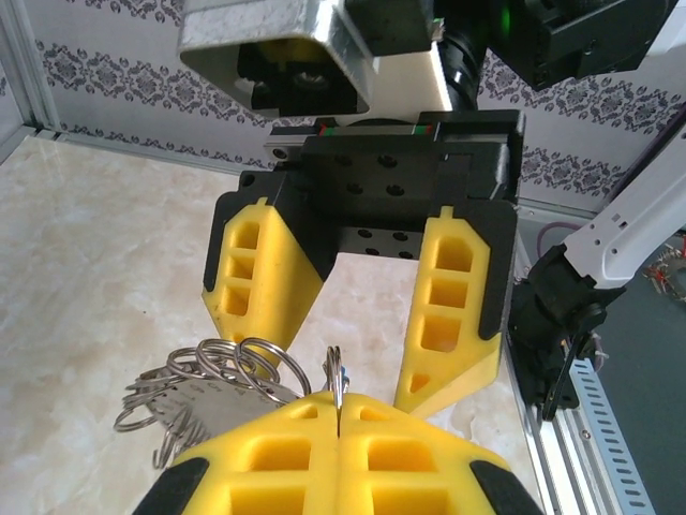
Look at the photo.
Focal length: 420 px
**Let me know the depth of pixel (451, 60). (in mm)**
170mm

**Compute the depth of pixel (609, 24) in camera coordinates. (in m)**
0.169m

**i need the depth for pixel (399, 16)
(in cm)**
9.0cm

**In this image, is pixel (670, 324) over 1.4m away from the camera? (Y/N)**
N

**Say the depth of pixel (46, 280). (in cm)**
47.6cm

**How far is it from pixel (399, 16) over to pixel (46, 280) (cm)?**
52.2cm

